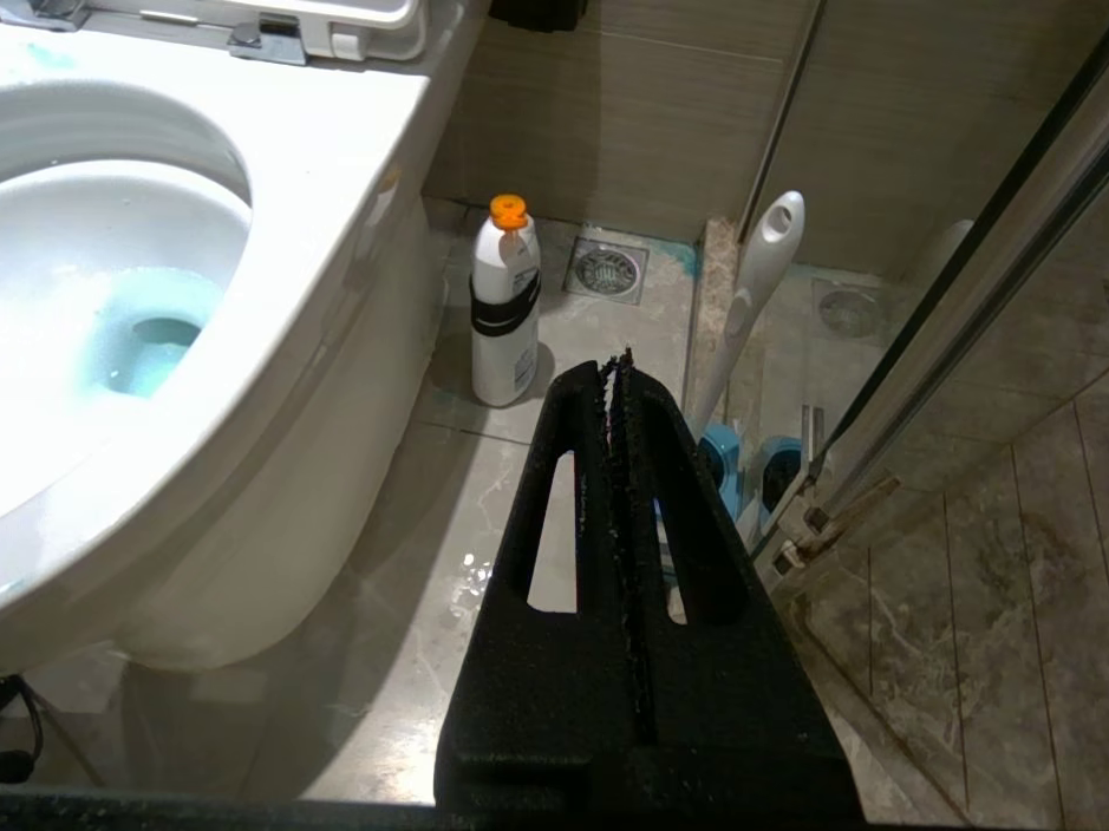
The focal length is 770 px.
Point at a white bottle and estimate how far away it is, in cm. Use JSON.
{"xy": [508, 255], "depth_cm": 68.2}
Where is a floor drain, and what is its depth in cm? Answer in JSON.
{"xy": [849, 311], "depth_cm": 95.6}
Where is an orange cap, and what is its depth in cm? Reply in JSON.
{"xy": [508, 208], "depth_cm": 66.3}
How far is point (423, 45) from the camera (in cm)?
52.8
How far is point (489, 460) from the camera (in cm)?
83.8
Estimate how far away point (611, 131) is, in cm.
90.6
